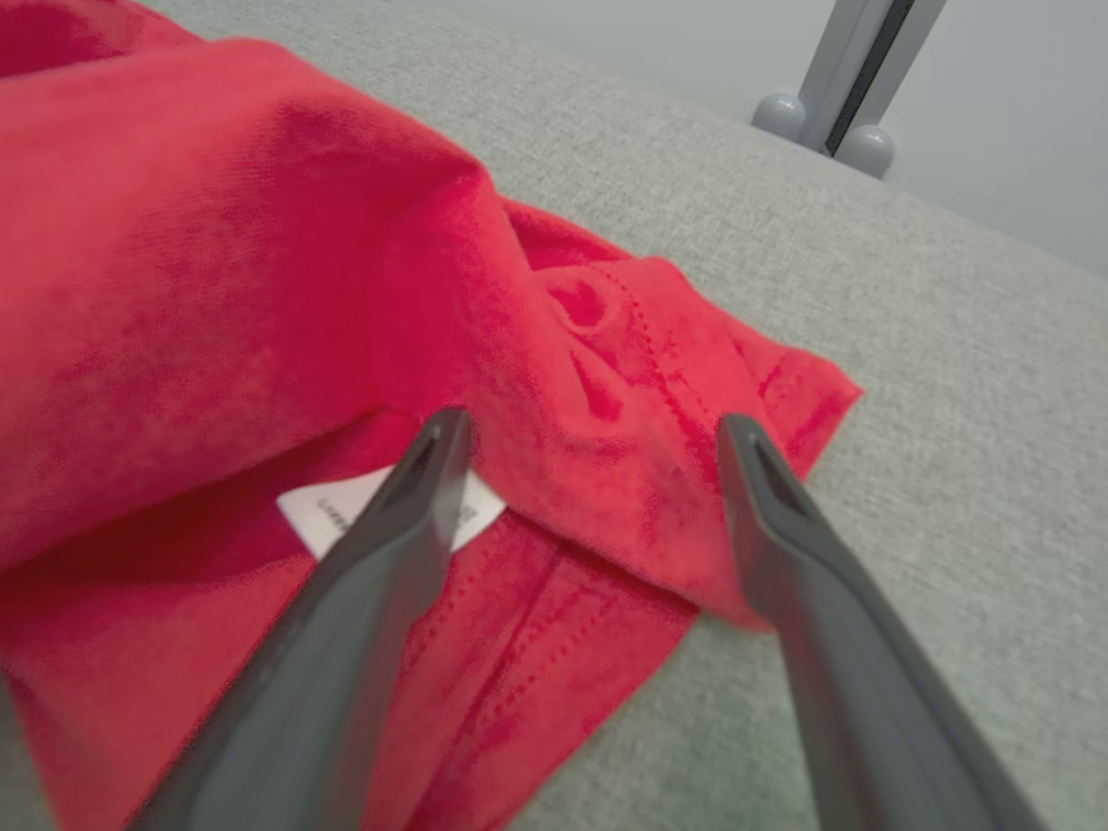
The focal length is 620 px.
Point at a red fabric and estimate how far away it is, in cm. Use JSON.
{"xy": [163, 272], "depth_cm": 7.0}
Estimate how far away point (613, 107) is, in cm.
21.1
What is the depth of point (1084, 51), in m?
0.358
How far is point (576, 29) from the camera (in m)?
0.489
